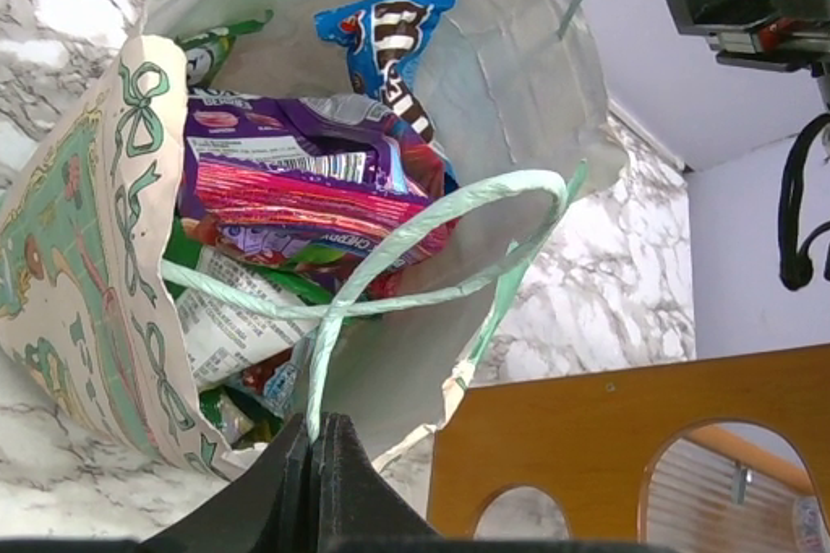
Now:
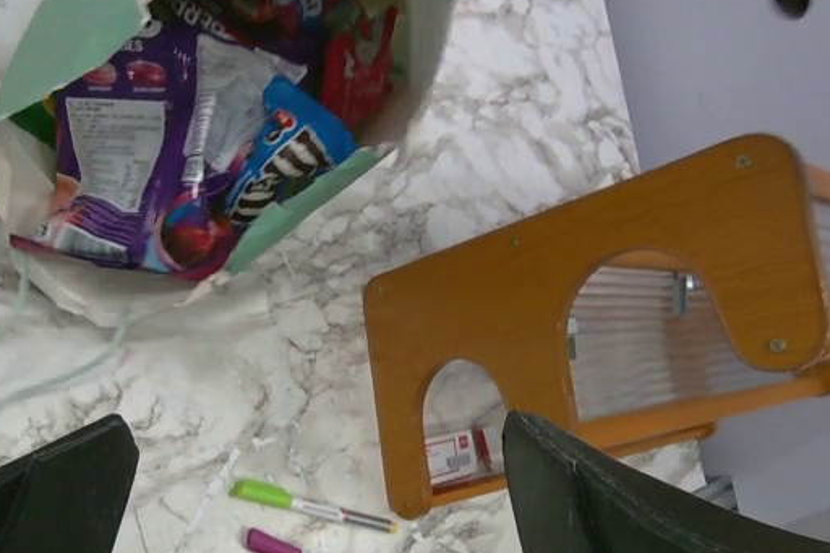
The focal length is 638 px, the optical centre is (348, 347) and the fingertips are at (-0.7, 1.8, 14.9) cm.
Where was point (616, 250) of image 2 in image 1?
[719, 416]
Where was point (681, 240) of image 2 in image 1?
[789, 420]
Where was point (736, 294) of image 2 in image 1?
out of view
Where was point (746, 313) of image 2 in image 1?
out of view
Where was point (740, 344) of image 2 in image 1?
out of view
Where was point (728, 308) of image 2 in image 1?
out of view
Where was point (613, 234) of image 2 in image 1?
[718, 399]
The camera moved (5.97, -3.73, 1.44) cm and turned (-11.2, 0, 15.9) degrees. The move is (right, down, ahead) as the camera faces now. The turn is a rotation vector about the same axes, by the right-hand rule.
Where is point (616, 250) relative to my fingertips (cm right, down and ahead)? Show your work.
Same point in image 1: (719, 416)
Lens distortion: small
With the camera's turn undone = (719, 416) rotated by (11.2, 0, -15.9) degrees = (712, 187)
Shift in x = 712 − 616 = 96 px
Pixels from centre = 712 − 348 = 364 px
Depth = (focal length × move right − pixels from centre × move ahead) ÷ shift = (638 × 5.97 − 364 × 1.44) ÷ 96 = (3808.86 − 524.16) ÷ 96 = 3284.7 ÷ 96 = 34.2 cm
Right of the camera ≈ 14.6 cm
Down from the camera ≈ -5.3 cm
Offset = (right, down, depth) − fingertips = (14.6, -5.3, 34.2) − (-0.7, 1.8, 14.9) = (15.3, -7.1, 19.3) cm
Between the fingers? no
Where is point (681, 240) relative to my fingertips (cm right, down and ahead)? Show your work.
Same point in image 1: (789, 420)
Lens distortion: small
With the camera's turn undone = (789, 420) rotated by (11.2, 0, -15.9) degrees = (782, 171)
Shift in x = 782 − 681 = 101 px
Pixels from centre = 782 − 348 = 434 px
Depth = (focal length × move right − pixels from centre × move ahead) ÷ shift = (638 × 5.97 − 434 × 1.44) ÷ 101 = (3808.86 − 624.96) ÷ 101 = 3183.9 ÷ 101 = 31.5 cm
Right of the camera ≈ 16.7 cm
Down from the camera ≈ -5.3 cm
Offset = (right, down, depth) − fingertips = (16.7, -5.3, 31.5) − (-0.7, 1.8, 14.9) = (17.4, -7.1, 16.6) cm
Between the fingers? no
